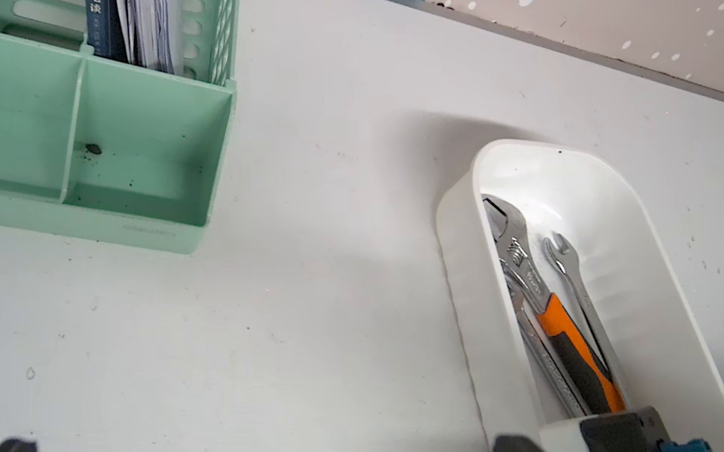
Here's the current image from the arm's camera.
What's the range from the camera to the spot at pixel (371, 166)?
42.0 centimeters.
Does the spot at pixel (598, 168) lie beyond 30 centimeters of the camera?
Yes.
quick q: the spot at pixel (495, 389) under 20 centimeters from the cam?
No.
